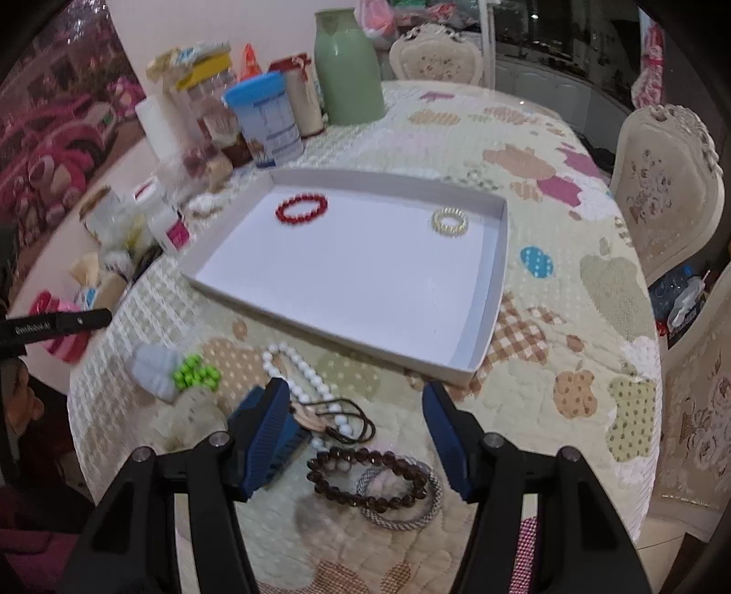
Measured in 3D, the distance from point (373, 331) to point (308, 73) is 48.4 cm.
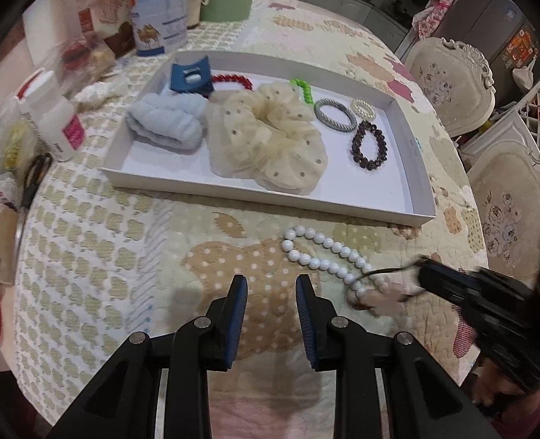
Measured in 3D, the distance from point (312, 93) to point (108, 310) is 34.0 cm.
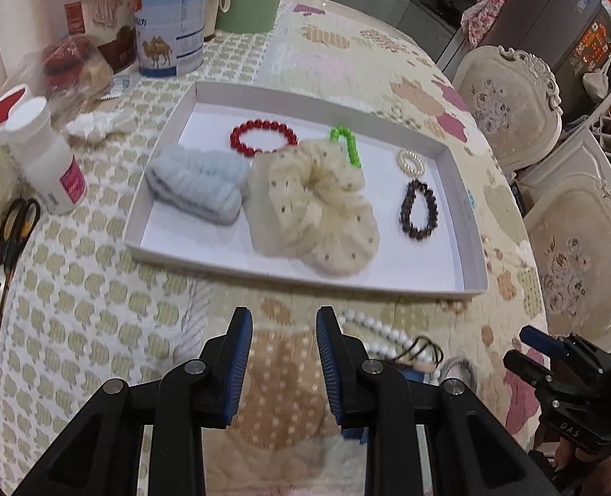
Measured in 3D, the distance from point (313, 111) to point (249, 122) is 7.8 cm.
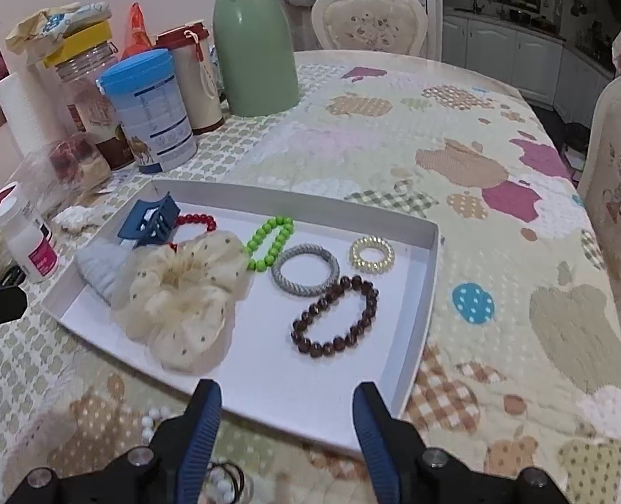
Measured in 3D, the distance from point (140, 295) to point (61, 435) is 14.6 cm.
